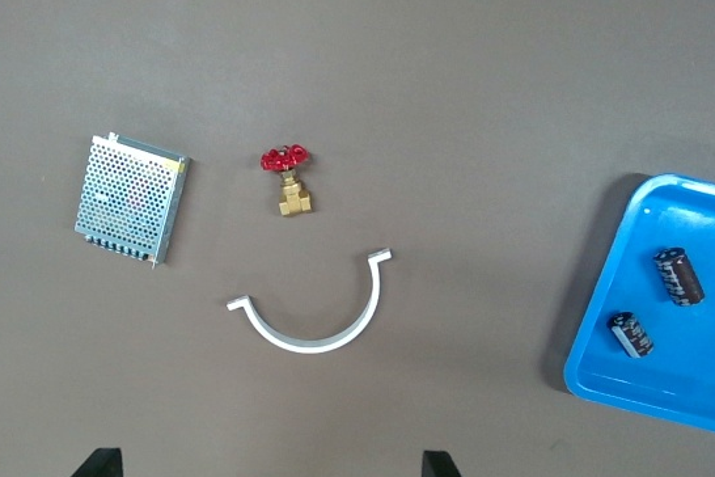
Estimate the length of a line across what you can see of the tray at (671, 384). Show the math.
Physical size ≈ 25.9 cm
Opposite edges: (641, 186), (641, 412)
Size in the image = 412 − 186 = 226 px
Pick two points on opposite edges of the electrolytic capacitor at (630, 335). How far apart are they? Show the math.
Physical size ≈ 5.5 cm
Opposite edges: (617, 315), (644, 355)
Size in the image = √((644 − 617)² + (355 − 315)²) = 48 px
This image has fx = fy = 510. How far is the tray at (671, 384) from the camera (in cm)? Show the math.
Distance = focal length × physical size ÷ size in the image = 510 × 25.9 ÷ 226 = 58.4 cm
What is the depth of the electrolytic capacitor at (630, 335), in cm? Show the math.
Distance = focal length × physical size ÷ size in the image = 510 × 5.5 ÷ 48 = 58.4 cm
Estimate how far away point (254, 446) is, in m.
0.660
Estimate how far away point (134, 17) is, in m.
0.554
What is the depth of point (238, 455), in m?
0.664
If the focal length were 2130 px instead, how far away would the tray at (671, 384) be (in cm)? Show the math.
Distance = focal length × physical size ÷ size in the image = 2130 × 25.9 ÷ 226 = 244.1 cm
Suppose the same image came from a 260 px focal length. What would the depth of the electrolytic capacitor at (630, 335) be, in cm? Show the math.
Distance = focal length × physical size ÷ size in the image = 260 × 5.5 ÷ 48 = 29.8 cm
